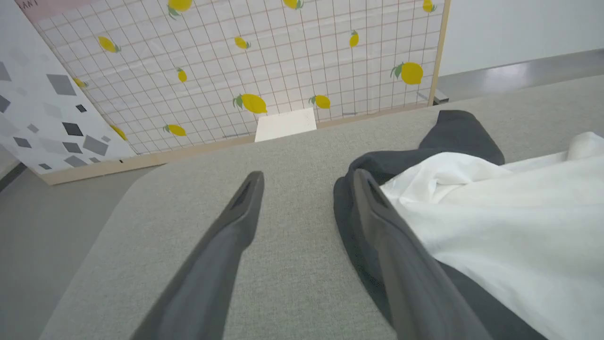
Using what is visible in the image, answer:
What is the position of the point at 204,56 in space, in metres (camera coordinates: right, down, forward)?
(-0.321, -0.354, 0.776)

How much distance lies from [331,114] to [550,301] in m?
0.846

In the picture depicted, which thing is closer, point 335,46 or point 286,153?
point 286,153

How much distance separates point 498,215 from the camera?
0.602ft

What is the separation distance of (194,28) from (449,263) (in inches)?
33.98

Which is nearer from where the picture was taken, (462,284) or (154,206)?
(462,284)

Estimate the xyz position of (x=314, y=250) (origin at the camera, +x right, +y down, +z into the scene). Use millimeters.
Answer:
(15, 90, 234)

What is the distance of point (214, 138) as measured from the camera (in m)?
1.000

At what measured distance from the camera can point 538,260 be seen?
176 millimetres

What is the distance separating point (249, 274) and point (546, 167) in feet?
1.018

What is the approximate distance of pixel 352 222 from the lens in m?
0.244

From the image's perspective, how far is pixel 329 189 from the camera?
0.291m

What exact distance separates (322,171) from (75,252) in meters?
1.042

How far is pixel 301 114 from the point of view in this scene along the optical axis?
35.47 inches

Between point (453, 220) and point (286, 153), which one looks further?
point (286, 153)

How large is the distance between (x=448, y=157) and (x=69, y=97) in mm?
1204

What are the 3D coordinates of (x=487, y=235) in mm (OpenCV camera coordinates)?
(157, 62, 187)

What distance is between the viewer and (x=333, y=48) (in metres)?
0.785

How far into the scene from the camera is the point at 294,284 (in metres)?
0.214

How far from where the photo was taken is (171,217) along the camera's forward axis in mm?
322

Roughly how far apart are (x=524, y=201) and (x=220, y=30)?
2.727 ft

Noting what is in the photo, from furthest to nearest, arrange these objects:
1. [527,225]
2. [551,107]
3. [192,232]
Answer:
[551,107], [192,232], [527,225]

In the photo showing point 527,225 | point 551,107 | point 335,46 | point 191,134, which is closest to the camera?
point 527,225
